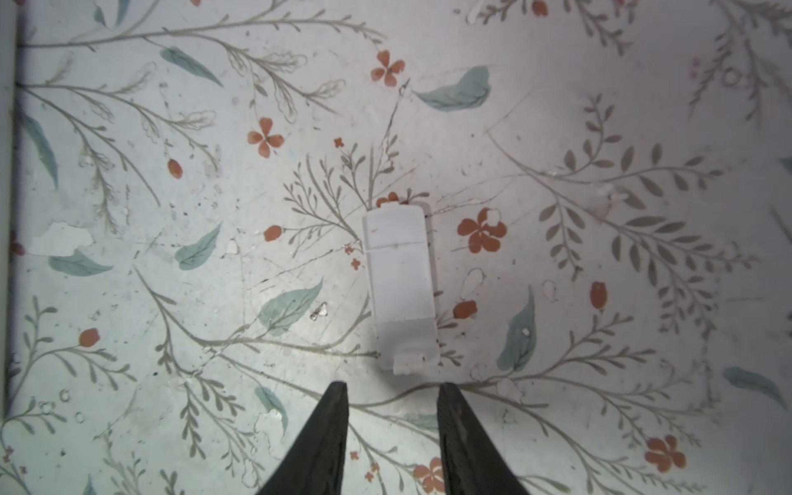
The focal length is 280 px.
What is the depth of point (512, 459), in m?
0.110
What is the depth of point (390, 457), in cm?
11.5
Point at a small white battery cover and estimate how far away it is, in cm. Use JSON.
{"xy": [394, 224], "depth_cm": 10.9}
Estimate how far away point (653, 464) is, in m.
0.105
